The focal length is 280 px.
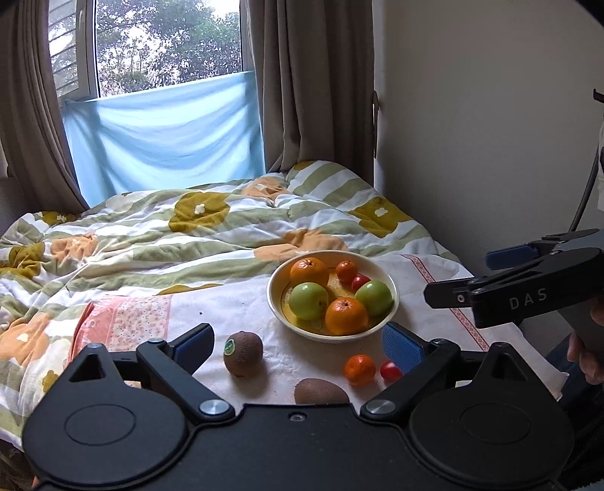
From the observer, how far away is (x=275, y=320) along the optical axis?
40.9 cm

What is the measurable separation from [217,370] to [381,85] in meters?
1.465

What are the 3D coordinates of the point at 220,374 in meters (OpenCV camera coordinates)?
(-0.100, 0.144, 0.334)

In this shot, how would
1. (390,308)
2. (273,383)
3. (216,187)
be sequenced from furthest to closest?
(216,187) → (390,308) → (273,383)

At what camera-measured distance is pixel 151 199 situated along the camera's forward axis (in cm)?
110.2

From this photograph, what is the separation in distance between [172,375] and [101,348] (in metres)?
0.036

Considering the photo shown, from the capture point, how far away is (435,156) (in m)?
1.004

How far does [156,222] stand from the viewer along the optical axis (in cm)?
100.7

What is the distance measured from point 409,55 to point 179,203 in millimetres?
1203

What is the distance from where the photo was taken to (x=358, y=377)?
0.302 metres

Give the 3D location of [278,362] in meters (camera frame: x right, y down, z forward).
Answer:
(-0.025, 0.130, 0.349)

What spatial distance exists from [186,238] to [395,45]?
4.196 ft

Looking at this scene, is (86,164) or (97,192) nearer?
(86,164)

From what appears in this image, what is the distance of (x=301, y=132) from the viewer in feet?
3.945

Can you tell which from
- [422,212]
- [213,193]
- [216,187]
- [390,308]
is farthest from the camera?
[216,187]

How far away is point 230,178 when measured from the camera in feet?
5.012

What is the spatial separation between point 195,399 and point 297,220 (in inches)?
36.40

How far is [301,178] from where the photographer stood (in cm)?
125.7

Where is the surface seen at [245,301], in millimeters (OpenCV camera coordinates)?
(-85, 62, 445)

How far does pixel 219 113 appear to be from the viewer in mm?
1340

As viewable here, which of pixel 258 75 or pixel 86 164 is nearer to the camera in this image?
pixel 258 75

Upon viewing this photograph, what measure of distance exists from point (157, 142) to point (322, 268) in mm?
1378

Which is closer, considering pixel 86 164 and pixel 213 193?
pixel 213 193
